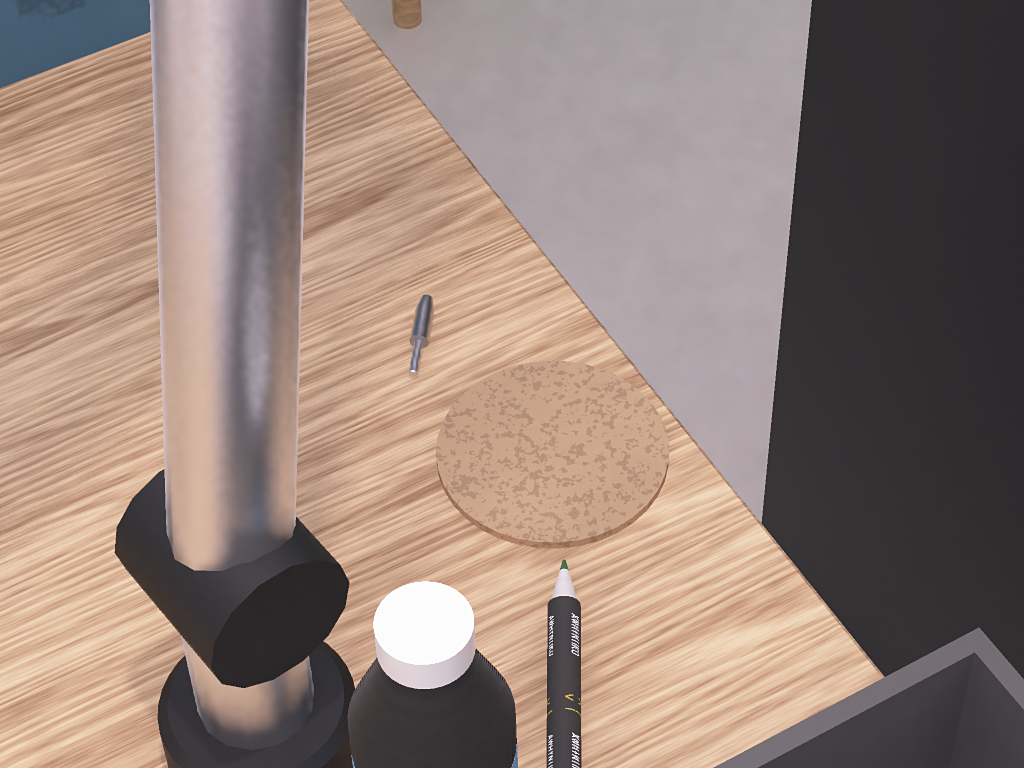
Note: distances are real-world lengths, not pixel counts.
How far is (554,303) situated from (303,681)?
25.0 centimetres

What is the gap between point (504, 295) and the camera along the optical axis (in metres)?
1.03

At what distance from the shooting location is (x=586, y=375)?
3.255 ft

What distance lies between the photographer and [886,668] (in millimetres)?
1697

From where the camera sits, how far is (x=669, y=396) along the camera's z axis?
6.508 ft

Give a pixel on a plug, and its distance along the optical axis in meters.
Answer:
(420, 331), 1.004 meters

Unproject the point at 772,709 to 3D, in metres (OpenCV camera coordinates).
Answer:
(0.096, 0.120, 0.890)

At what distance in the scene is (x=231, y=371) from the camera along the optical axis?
70.3cm

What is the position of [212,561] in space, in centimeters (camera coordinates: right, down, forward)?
(-9.5, 5.6, 76.3)

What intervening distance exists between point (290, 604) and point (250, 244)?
0.15m

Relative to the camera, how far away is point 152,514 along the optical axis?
2.569ft

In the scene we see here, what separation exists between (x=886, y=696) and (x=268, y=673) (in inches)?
7.93

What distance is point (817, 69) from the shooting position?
1.44 meters

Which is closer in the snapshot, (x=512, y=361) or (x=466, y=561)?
(x=466, y=561)

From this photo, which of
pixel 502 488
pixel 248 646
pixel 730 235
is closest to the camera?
pixel 248 646

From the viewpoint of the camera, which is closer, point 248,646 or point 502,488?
point 248,646

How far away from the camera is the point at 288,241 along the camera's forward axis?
679 millimetres

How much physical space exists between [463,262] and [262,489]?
314 mm
